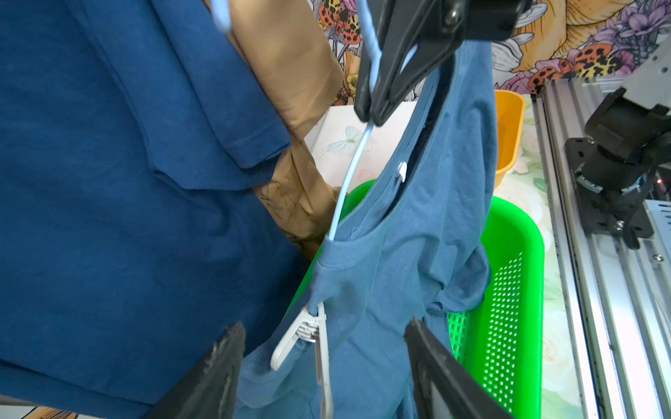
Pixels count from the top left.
Prompt: Need depth of the white clothespin at [287, 344] from the camera. (in centimetres) Answer in a sentence.
Response: The white clothespin at [287, 344] lies at roughly 15.7 cm from the camera.

Prompt: Say the depth of the surface at [188, 134]. (in centimetres) Answer in a sentence.
Response: The distance from the camera to the surface at [188, 134] comes out to 19.3 cm.

Prompt: Camera-to-surface at [349, 271] range (centimetres)? Answer in a sentence.
Response: The distance from the camera to the surface at [349, 271] is 16.4 cm.

Prompt: Hey, which is nearer the camera, the surface at [595, 79] or the surface at [114, 19]? Answer in a sentence.
Response: When the surface at [595, 79] and the surface at [114, 19] are compared by distance to the camera, the closer is the surface at [114, 19].

Prompt: Please verify whether the lens is less than 30 cm from the surface at [336, 253]. Write 1 for yes and 0 for no.
Response: 1

Prompt: Compute the depth of the surface at [599, 31] in camera coordinates. (in centimetres) Answer in a sentence.
Response: The surface at [599, 31] is at a depth of 48.7 cm.

